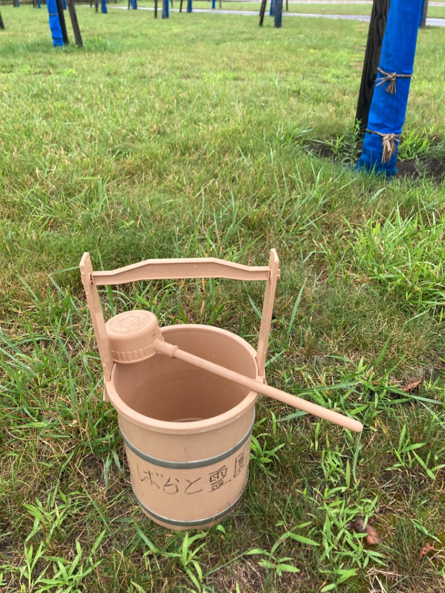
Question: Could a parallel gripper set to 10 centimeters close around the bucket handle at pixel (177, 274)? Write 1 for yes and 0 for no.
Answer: 0

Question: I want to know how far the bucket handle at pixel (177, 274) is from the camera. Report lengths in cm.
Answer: 75.2 centimeters

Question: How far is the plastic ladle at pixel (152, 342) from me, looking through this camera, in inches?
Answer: 32.9 inches

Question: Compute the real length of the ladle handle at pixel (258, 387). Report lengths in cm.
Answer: 30.0 centimeters

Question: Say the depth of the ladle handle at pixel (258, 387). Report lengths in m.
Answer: 0.786 meters

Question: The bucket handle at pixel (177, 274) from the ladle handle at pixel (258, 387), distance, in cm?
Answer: 18.7 centimeters

